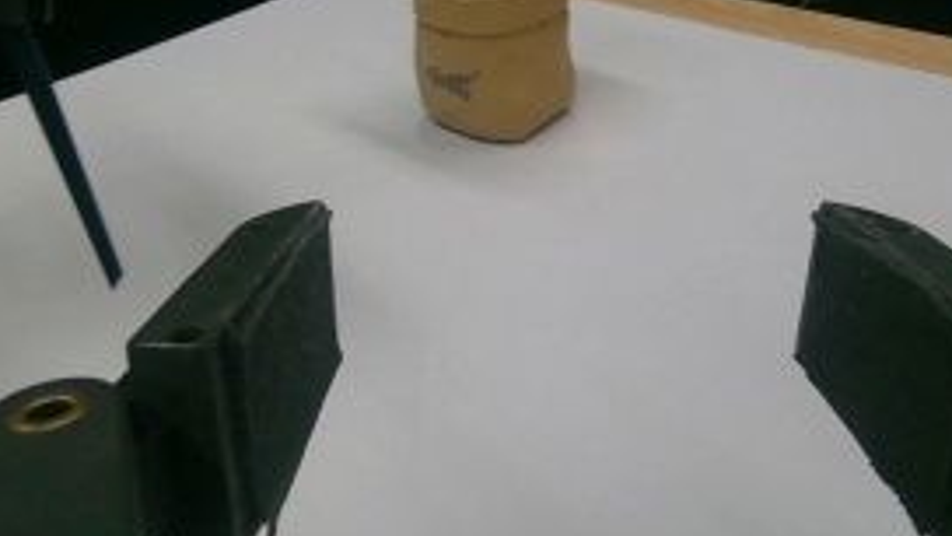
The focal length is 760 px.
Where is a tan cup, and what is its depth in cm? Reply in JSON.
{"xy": [491, 57], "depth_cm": 35.8}
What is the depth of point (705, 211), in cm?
32.1
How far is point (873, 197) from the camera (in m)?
0.32
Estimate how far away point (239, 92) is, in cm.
47.1
